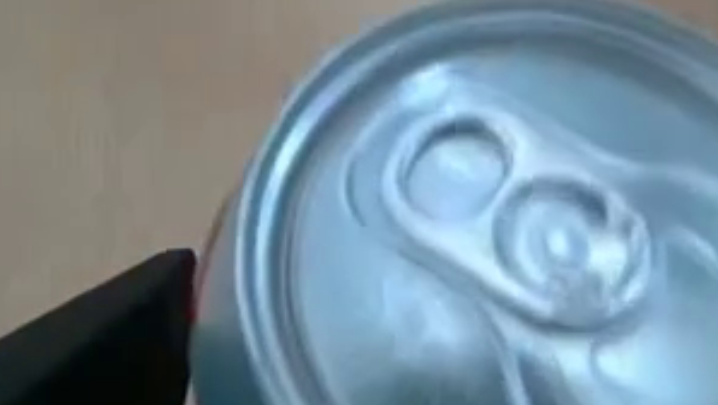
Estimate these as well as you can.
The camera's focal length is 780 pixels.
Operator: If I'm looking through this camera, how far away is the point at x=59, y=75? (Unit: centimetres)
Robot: 21.1 centimetres
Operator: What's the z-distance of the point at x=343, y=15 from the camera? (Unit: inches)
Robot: 8.9 inches
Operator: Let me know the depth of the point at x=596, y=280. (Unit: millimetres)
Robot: 68 millimetres
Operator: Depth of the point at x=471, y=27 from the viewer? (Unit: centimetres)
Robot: 7.5 centimetres
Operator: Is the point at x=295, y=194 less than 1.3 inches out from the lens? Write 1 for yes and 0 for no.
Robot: 0
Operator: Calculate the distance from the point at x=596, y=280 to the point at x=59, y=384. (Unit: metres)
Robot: 0.049 metres
